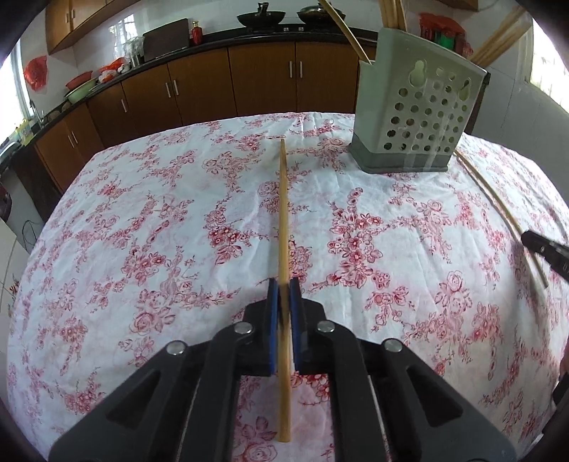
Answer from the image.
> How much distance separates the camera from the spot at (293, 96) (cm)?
115.0 centimeters.
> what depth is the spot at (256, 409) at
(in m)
0.087 meters.
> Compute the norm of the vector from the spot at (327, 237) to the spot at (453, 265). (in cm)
10.7 centimeters.
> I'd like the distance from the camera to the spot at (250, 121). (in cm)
28.7 centimeters.
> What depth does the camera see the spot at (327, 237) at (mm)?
155 millimeters.
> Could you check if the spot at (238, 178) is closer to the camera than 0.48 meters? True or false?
True.
